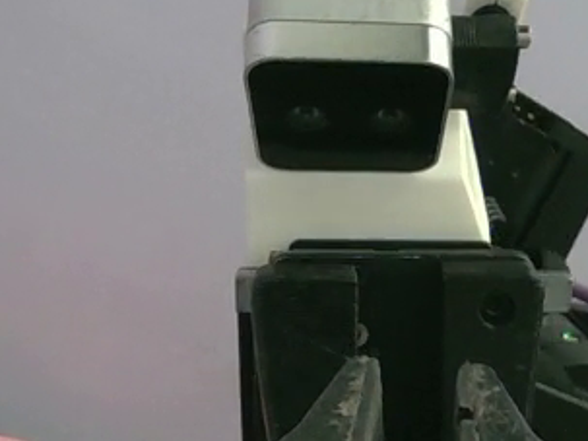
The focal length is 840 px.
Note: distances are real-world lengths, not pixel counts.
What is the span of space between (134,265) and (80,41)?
0.18m

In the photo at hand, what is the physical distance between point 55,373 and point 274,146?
0.60m

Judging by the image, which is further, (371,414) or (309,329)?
(309,329)

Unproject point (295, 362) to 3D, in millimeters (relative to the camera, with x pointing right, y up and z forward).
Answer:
(1, -30, 176)

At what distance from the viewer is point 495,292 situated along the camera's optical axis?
0.17 meters

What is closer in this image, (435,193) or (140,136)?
(435,193)

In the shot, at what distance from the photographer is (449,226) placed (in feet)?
0.64

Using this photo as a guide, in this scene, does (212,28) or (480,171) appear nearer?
(480,171)

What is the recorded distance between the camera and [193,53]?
0.69 m

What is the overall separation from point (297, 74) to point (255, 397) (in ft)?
0.25

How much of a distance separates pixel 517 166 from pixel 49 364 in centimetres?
56.9

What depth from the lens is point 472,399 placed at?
0.12 meters

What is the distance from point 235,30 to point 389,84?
1.741ft

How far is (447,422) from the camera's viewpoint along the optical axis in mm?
175

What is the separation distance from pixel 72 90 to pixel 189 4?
4.59 inches

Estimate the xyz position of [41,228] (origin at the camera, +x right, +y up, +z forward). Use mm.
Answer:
(-202, -8, 727)

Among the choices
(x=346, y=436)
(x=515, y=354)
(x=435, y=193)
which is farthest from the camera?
(x=435, y=193)

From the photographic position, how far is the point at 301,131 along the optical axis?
0.19 metres

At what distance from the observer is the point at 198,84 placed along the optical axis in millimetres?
694

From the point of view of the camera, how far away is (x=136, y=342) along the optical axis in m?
0.72

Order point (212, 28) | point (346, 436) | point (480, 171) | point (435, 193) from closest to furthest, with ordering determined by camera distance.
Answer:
1. point (346, 436)
2. point (435, 193)
3. point (480, 171)
4. point (212, 28)

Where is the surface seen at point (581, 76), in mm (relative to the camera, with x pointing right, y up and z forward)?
(225, 113, 637)

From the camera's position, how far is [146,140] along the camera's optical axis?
70.6 cm
